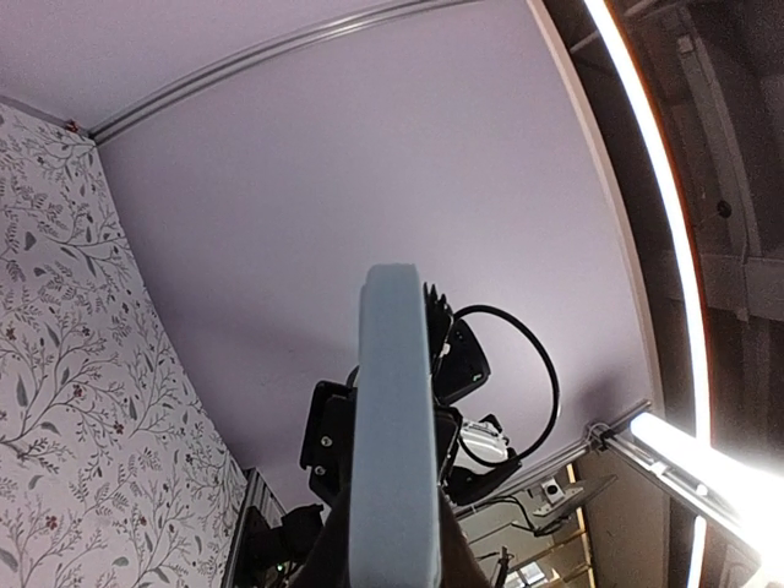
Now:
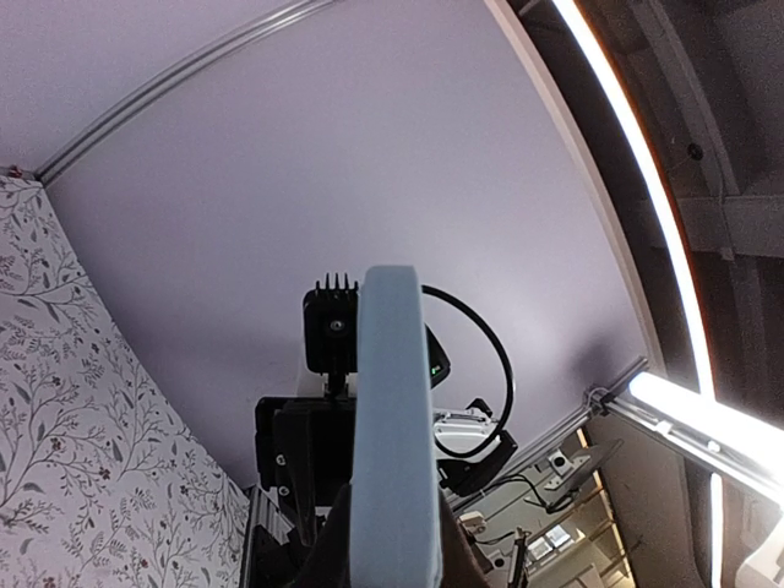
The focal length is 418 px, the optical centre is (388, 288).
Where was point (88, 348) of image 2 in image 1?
[119, 306]
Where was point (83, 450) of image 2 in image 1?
[102, 401]
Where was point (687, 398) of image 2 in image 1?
[685, 441]
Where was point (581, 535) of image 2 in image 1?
[555, 576]
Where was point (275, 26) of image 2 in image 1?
[340, 30]
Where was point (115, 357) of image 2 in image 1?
[143, 320]
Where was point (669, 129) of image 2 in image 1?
[701, 183]
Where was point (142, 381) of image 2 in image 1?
[164, 348]
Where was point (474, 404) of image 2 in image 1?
[488, 419]
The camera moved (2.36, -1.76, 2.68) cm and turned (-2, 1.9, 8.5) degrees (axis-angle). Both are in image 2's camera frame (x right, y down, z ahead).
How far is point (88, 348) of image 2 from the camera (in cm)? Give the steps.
Match in image 1: (119, 306)
Lens distortion: too large to triangulate
Depth ≈ 49.6 cm
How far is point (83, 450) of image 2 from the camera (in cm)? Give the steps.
Match in image 1: (102, 401)
Lens distortion: too large to triangulate
Depth ≈ 37.4 cm
